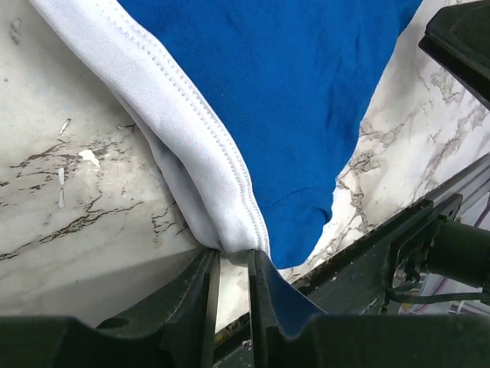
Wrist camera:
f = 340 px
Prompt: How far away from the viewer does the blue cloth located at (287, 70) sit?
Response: 13.7 centimeters.

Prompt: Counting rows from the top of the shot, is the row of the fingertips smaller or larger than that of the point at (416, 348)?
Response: Smaller.

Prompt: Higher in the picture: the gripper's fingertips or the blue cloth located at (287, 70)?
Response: The blue cloth located at (287, 70).

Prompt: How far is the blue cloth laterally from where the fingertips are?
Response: 2.2 centimeters to the right.

